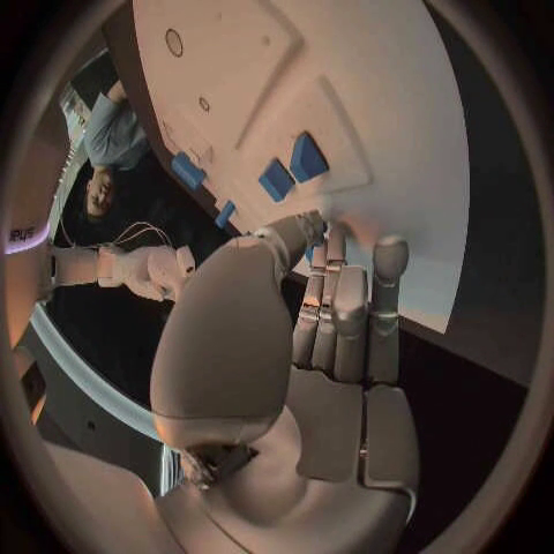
### Which object lies further away from the lens, pixel (208, 224) or pixel (170, 185)?
pixel (208, 224)

### How long would a straight line from pixel (379, 191) to pixel (246, 194) be? Use metres.
0.162

### How far away from the viewer does pixel (379, 191) sit? Use metres.
0.074

### Which is farther away in this picture, pixel (369, 212) or pixel (246, 194)?
pixel (246, 194)

